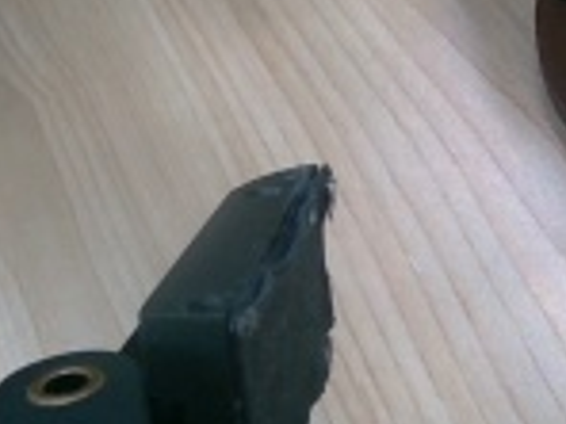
closest between the spot at pixel 101,43 and the spot at pixel 399,192 = spot at pixel 399,192
measured distance the spot at pixel 533,13 to the spot at pixel 395,108 (meters) = 0.05
the spot at pixel 70,269 camera depth (meters) = 0.24
depth reading for the spot at pixel 479,101 (meters) = 0.21
